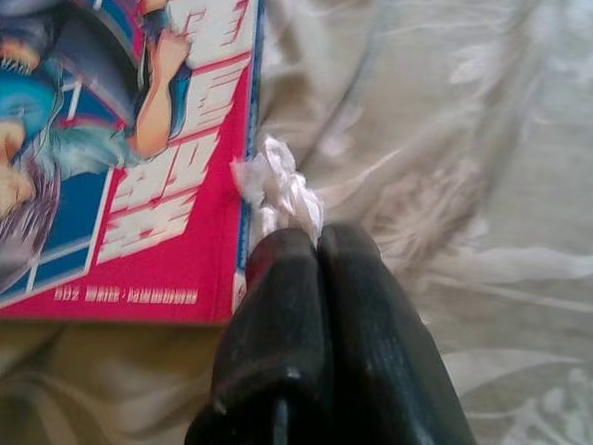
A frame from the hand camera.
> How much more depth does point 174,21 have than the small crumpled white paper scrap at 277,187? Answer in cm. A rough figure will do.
3 cm
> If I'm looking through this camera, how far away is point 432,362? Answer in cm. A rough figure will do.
6 cm
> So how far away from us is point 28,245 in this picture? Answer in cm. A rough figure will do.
13 cm
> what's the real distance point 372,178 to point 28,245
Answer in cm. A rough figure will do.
13 cm
